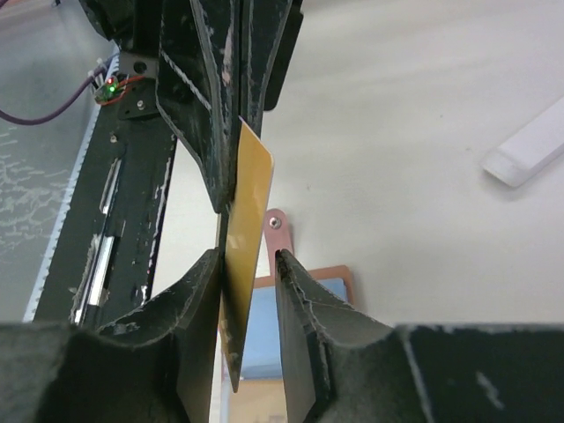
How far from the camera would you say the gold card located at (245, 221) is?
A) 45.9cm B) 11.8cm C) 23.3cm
B
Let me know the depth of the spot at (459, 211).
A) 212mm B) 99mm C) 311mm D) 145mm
C
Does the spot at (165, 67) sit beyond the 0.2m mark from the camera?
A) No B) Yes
A
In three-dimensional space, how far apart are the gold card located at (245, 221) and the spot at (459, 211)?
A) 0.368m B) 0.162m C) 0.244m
C
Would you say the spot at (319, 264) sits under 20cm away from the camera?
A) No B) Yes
A
